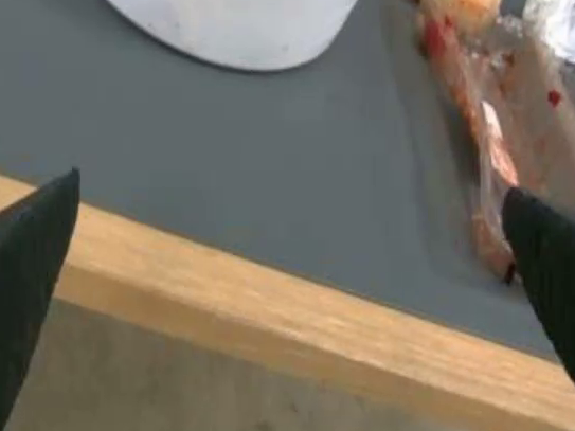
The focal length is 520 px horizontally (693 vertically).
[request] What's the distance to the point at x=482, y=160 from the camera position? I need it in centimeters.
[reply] 30.1 cm.
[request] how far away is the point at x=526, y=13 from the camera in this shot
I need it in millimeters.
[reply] 468 mm.
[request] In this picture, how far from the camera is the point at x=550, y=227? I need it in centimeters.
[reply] 10.4 cm.
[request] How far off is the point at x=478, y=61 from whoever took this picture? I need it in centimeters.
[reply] 41.0 cm.
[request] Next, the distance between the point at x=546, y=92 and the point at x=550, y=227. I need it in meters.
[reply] 0.300 m.
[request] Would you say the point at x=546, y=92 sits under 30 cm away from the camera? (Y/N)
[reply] N.
